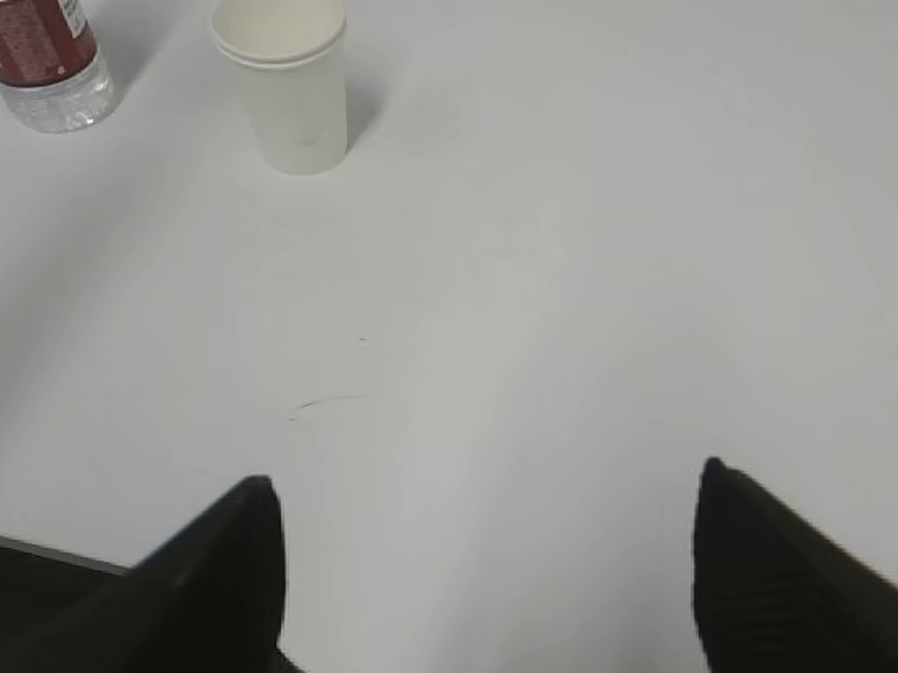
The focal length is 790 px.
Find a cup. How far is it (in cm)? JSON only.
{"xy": [288, 82], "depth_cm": 42.0}
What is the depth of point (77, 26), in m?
0.463
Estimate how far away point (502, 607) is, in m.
0.335
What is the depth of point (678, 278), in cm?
44.5
